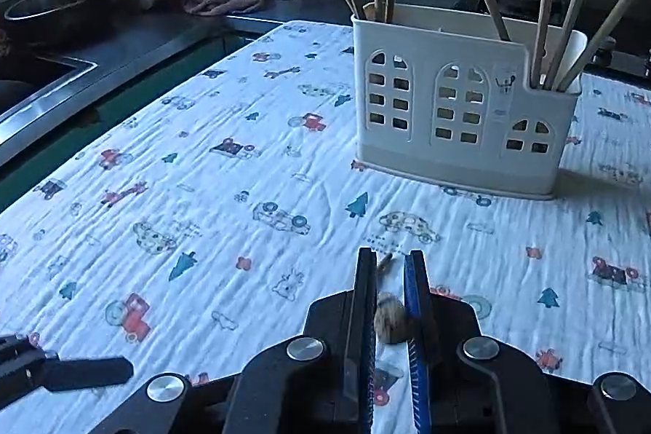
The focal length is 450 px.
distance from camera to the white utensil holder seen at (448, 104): 36.3 centimeters
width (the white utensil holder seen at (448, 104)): 18.5 centimeters
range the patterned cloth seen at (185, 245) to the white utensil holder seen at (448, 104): 24.4 centimeters
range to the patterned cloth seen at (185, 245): 33.4 centimeters
